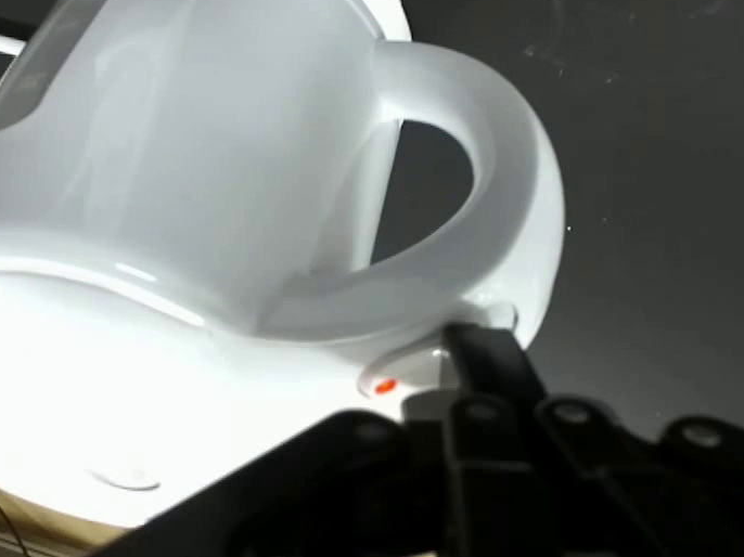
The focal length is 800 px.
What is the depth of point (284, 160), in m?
0.203
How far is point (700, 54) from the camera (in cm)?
29.1
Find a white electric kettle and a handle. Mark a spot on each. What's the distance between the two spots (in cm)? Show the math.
White electric kettle: pixel (125, 310), depth ~ 16.9 cm
Handle: pixel (482, 263), depth ~ 17.2 cm
Offset in the image plane ~ 7.7 cm
Depth offset = 17.2 - 16.9 = 0.3 cm
Total distance = sqrt(offset in the image plane**2 + depth offset**2) = sqrt(7.7**2 + 0.3**2) = 7.7 cm
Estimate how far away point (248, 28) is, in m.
0.223
